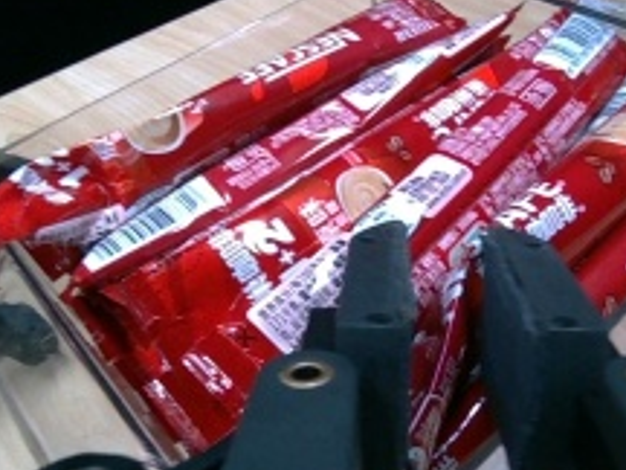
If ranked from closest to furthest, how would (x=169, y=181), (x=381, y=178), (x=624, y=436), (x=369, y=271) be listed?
(x=624, y=436) → (x=369, y=271) → (x=381, y=178) → (x=169, y=181)

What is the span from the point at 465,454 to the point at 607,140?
0.237 ft

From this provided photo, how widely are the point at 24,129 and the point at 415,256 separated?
31.6 cm

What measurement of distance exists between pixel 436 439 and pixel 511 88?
0.092m

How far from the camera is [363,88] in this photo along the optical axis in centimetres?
17.1

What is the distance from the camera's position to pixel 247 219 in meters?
0.124

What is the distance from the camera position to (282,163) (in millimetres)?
157

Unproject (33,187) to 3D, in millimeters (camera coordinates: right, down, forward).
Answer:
(-62, -11, 151)

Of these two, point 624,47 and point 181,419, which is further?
point 624,47

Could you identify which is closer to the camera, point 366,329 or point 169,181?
point 366,329

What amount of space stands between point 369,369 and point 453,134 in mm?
79

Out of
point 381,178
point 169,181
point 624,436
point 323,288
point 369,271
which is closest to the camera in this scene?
point 624,436

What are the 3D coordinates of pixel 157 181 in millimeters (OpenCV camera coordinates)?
(-36, -13, 156)

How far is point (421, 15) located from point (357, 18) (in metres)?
0.021

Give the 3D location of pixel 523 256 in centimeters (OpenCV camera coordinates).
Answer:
(2.9, 0.3, 8.3)

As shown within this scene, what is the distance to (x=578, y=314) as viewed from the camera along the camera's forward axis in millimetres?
70

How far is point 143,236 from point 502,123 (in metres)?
0.083

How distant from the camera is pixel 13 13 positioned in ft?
3.054

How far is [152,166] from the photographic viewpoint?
0.154 metres

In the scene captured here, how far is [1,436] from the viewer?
9.02 inches

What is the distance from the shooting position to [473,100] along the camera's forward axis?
0.491 ft

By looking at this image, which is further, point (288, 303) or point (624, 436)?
point (288, 303)

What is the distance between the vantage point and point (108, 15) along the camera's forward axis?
1.037m
